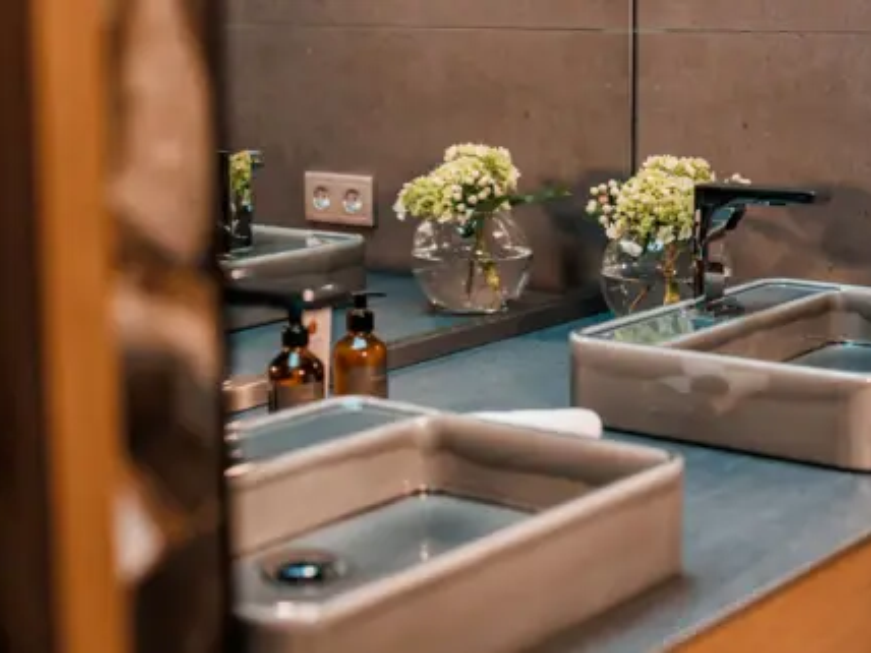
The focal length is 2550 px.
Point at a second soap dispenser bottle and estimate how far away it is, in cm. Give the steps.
Location: (361, 352)
Opposite edges: (361, 293), (361, 393)
Size in pixels = 393 - 293 = 100 px
Real size ≈ 11.7 cm
Depth = focal length · real size / size in pixels = 2550 · 11.7 / 100 = 298.4 cm
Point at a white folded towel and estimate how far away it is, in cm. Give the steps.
Location: (550, 420)
Opposite edges: (471, 413), (603, 426)
Size in pixels = √((603 - 471)² + (426 - 413)²) = 133 px
Real size ≈ 14.7 cm
Depth = focal length · real size / size in pixels = 2550 · 14.7 / 133 = 281.8 cm
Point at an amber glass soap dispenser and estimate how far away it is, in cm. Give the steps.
Location: (296, 369)
Opposite edges: (294, 405), (298, 306)
Size in pixels = √((298 - 294)² + (405 - 306)²) = 99 px
Real size ≈ 11.3 cm
Depth = focal length · real size / size in pixels = 2550 · 11.3 / 99 = 291.1 cm
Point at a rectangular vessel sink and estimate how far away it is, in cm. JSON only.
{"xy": [813, 369], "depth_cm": 294.1}
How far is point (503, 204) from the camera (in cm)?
342.3
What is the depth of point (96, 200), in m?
1.457
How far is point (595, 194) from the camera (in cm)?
363.6
